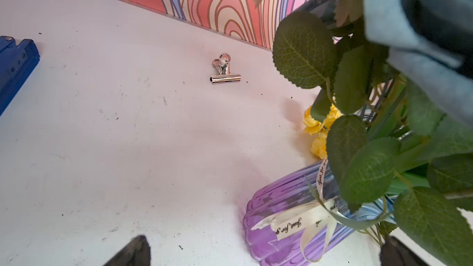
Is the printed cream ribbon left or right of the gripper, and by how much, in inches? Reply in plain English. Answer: Roughly 1.5 inches right for the printed cream ribbon.
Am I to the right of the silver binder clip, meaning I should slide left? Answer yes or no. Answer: yes
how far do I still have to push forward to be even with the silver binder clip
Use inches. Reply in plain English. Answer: 15.6 inches along the approach axis.
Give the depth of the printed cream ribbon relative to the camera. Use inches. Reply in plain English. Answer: About 7.6 inches from the camera.
